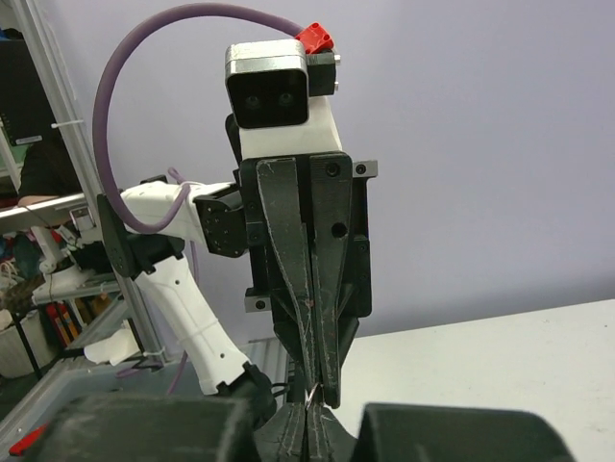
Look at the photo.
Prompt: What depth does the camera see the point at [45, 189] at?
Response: 0.974 metres

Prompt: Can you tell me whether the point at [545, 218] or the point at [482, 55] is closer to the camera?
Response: the point at [482, 55]

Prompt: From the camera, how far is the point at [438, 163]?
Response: 0.701 metres

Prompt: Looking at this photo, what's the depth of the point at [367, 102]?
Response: 0.666 metres

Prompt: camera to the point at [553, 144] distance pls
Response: 0.682 metres

